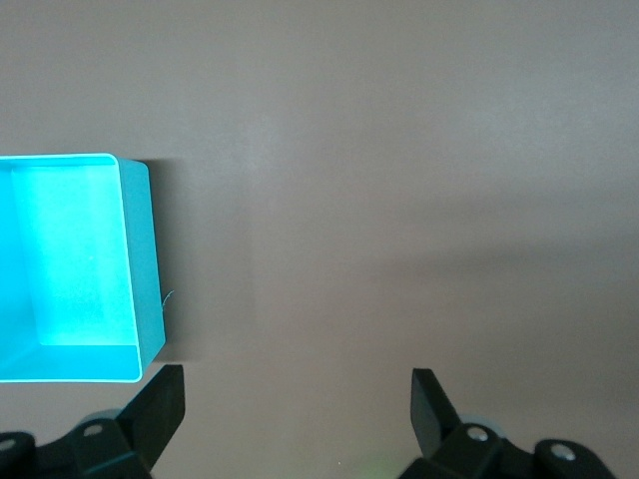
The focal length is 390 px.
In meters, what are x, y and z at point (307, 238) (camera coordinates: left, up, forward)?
(0.024, 0.009, 0.606)

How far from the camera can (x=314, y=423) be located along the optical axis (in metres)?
0.66

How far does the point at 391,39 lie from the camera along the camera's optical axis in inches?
21.62

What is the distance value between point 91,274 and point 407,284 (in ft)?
1.69

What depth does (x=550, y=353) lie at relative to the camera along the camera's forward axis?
2.050 ft

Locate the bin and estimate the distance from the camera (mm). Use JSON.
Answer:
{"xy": [140, 259], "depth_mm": 566}

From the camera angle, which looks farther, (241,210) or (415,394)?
(241,210)

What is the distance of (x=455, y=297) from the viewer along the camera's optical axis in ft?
2.01

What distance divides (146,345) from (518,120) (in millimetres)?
646

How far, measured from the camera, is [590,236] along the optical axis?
1.932 feet

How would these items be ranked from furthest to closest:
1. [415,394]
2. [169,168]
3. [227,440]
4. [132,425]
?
1. [227,440]
2. [169,168]
3. [415,394]
4. [132,425]

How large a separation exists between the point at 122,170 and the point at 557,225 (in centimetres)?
63.6

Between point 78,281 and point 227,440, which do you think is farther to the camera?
point 227,440

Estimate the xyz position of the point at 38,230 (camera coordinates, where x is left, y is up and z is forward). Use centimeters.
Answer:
(46.1, 2.2, 62.2)

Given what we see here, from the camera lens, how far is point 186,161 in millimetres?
591

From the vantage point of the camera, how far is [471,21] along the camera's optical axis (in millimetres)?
541

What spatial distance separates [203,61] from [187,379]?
1.680ft

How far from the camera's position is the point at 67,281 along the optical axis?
0.64 meters
